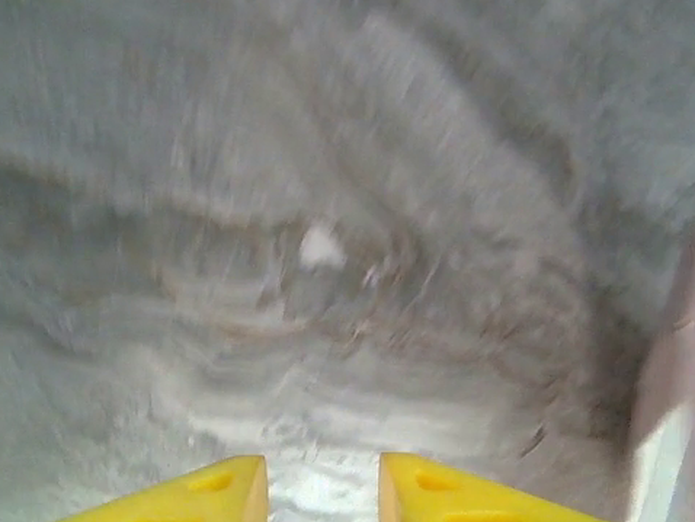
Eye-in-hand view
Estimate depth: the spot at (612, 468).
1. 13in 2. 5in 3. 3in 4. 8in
1
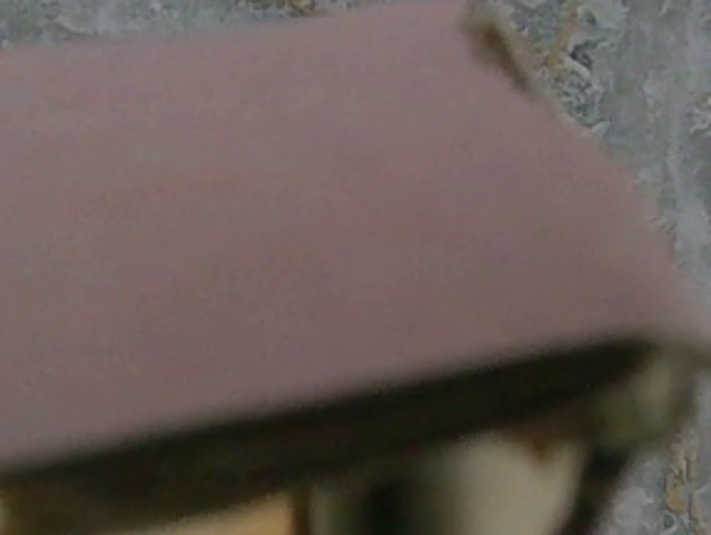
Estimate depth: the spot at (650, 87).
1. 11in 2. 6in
2
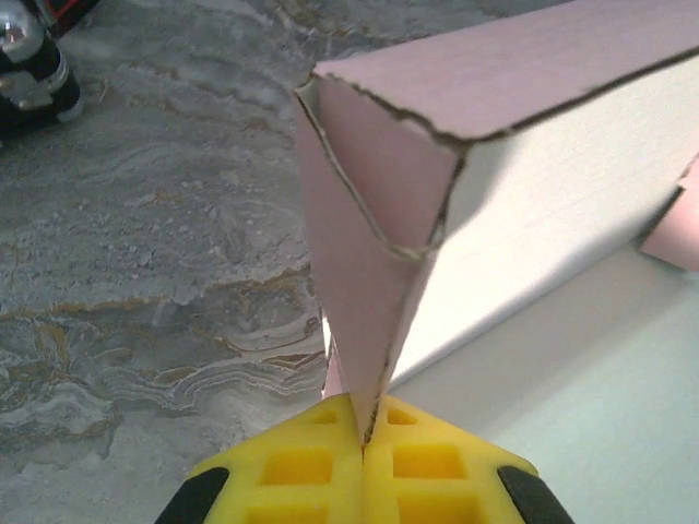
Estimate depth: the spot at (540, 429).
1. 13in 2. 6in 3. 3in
2
